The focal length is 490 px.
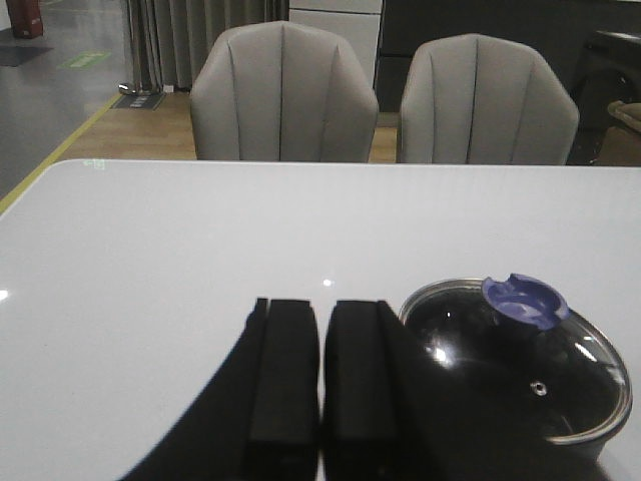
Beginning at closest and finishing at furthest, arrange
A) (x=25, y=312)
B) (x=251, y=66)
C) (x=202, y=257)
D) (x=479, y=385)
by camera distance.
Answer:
(x=479, y=385) → (x=25, y=312) → (x=202, y=257) → (x=251, y=66)

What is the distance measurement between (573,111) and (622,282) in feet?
2.601

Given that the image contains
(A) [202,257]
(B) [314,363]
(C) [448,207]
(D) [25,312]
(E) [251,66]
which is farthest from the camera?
(E) [251,66]

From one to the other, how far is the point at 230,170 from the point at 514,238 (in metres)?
0.476

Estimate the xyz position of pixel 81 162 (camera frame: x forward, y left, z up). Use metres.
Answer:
(0.840, 0.407, 0.094)

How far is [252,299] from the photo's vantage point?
0.559 meters

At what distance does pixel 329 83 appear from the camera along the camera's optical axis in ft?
4.364

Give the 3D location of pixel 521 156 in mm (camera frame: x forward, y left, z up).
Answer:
(1380, -559, 171)

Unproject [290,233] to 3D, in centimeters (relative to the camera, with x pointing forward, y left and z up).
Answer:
(69.1, 4.3, -2.2)

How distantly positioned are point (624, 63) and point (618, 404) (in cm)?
209.7

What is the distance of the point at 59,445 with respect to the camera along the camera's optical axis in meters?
0.388

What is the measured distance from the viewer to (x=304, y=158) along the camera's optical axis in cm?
140.2

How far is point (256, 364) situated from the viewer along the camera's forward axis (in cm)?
8.8

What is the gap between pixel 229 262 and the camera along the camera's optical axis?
2.040 feet

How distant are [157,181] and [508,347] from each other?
2.006 feet

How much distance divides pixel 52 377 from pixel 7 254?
23.5 cm

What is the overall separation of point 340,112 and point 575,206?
679mm

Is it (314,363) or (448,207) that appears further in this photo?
(448,207)

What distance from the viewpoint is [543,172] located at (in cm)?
93.8

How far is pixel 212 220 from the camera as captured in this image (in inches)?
27.87

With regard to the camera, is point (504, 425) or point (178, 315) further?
point (178, 315)

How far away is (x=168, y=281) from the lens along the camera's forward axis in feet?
1.902

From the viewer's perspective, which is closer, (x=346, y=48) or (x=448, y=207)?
(x=448, y=207)
